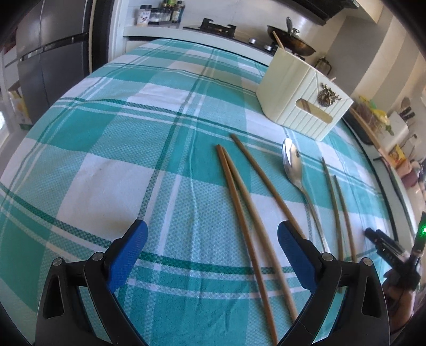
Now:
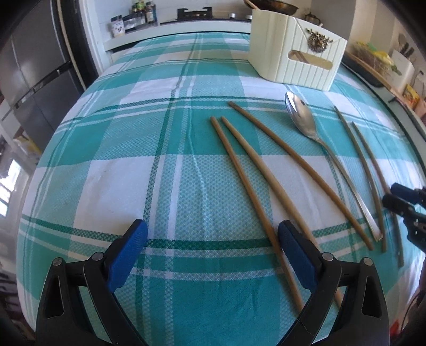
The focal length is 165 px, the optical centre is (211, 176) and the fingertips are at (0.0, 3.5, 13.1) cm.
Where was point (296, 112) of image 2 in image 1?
[290, 162]
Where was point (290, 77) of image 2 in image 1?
[290, 122]
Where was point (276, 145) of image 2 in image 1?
[265, 186]
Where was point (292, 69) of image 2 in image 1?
[295, 115]
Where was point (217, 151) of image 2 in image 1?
[213, 180]
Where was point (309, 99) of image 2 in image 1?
[301, 147]
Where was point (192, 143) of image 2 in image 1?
[191, 167]
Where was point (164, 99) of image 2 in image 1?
[171, 111]
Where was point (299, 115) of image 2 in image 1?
[291, 166]
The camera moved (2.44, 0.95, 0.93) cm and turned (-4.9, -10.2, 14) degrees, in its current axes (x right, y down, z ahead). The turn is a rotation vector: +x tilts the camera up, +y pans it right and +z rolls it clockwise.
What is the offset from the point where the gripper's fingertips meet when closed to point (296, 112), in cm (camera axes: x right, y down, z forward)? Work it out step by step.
In image 1: (290, 162)
Lens distortion: too large to triangulate
Depth ≈ 16.1 cm
Right of the camera ≈ 9.8 cm
Down from the camera ≈ -7.3 cm
Offset = (right, down, depth) − fingertips = (9.8, -7.3, 16.1) − (0.0, 3.5, 13.1) = (9.8, -10.8, 3.0) cm
Between the fingers? no
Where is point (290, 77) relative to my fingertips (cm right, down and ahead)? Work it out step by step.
In image 1: (290, 122)
Lens distortion: too large to triangulate
Depth ≈ 22.0 cm
Right of the camera ≈ 13.4 cm
Down from the camera ≈ -16.8 cm
Offset = (right, down, depth) − fingertips = (13.4, -16.8, 22.0) − (0.0, 3.5, 13.1) = (13.4, -20.3, 8.9) cm
Between the fingers? no
